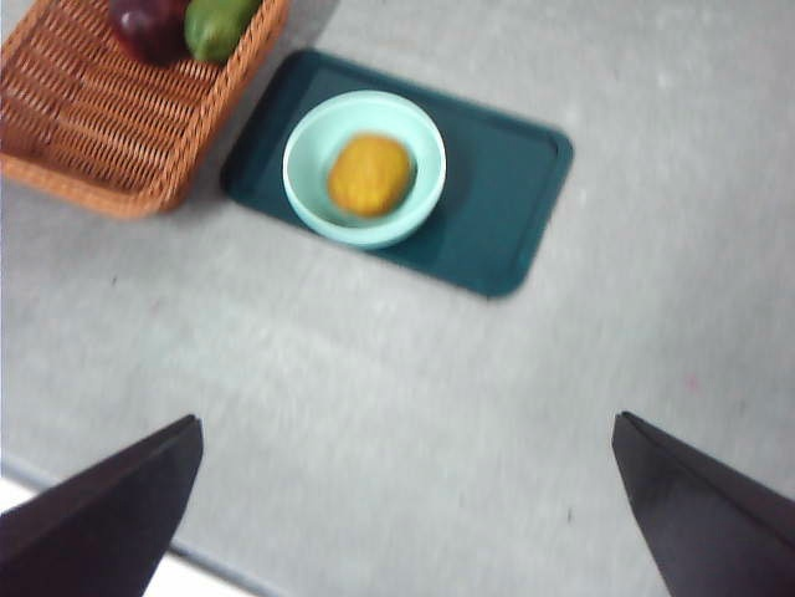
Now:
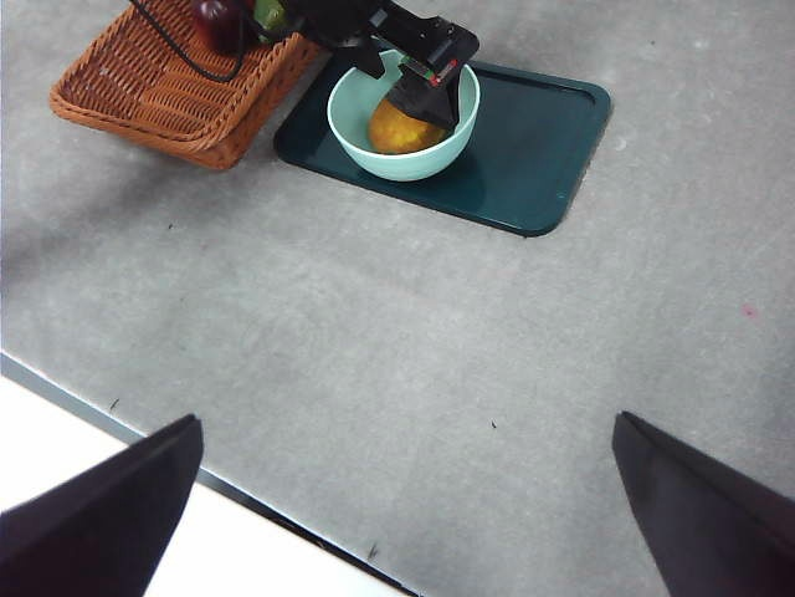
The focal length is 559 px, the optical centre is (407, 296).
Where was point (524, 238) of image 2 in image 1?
[488, 300]
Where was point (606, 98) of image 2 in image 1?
[569, 145]
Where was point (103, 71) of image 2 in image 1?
[11, 92]
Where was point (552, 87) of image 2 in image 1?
[514, 126]
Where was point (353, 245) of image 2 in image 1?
[316, 306]
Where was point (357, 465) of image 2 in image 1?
[334, 544]
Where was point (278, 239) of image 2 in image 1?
[237, 297]
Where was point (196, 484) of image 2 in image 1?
[177, 567]
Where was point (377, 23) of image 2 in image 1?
moved
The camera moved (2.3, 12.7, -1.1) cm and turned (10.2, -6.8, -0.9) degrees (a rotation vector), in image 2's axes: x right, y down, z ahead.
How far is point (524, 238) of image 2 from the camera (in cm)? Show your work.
Same point in image 1: (488, 300)
Lens distortion: small
Corrected for the turn = (488, 300) rotated by (-10.2, 6.8, 0.9) degrees = (559, 404)
Disparity in y = 404 - 238 = 166 px
Pixels from centre = 404 - 296 = 108 px
Depth = (focal length × move down - pixels from centre × move ahead) / disparity = (559 × 12.7 - 108 × (-1.1)) / 166 = (7099.3 - (-118.8)) / 166 = 7218.1 / 166 = 43.5 cm
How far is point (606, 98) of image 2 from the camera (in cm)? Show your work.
Same point in image 1: (569, 145)
Lens distortion: small
Corrected for the turn = (569, 145) rotated by (-10.2, 6.8, 0.9) degrees = (639, 247)
Disparity in y = 247 - 98 = 149 px
Pixels from centre = 247 - 296 = -49 px
Depth = (focal length × move down - pixels from centre × move ahead) / disparity = (559 × 12.7 - (-49) × (-1.1)) / 149 = (7099.3 - 53.9) / 149 = 7045.4 / 149 = 47.3 cm
